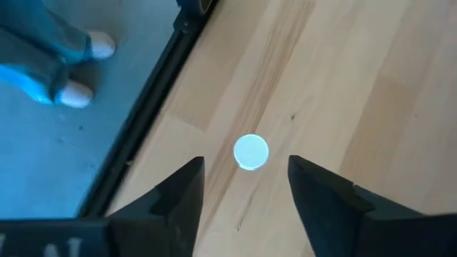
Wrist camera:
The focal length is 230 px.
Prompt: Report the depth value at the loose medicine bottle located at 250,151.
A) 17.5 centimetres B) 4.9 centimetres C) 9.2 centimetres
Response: A) 17.5 centimetres

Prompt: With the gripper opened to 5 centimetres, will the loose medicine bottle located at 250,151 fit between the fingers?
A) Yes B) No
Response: A) Yes

